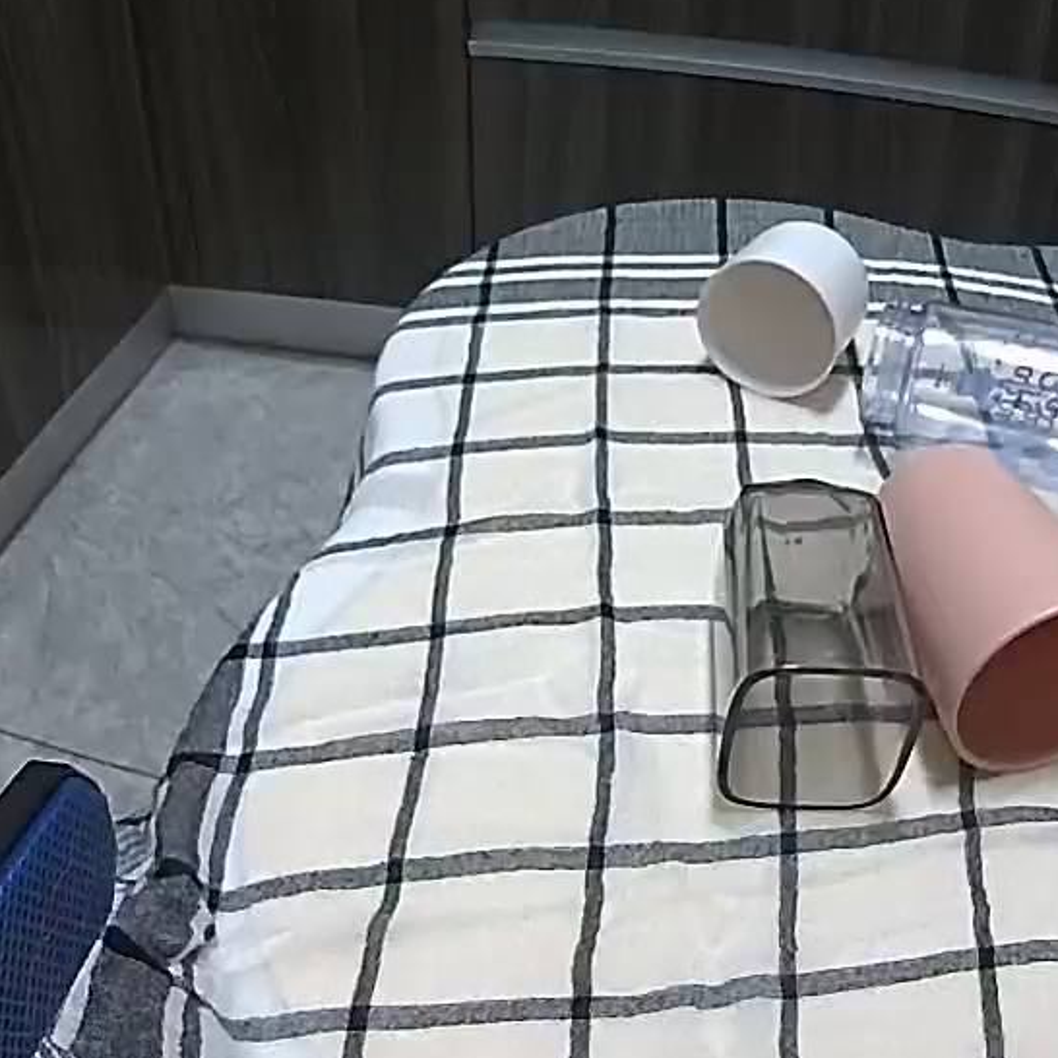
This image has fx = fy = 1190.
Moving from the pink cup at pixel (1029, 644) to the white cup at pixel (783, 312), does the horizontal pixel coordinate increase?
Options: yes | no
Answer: no
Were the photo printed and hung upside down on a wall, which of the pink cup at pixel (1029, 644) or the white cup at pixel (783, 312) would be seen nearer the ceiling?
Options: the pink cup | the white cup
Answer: the pink cup
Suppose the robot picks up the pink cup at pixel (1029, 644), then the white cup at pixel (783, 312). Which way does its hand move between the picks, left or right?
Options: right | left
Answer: left
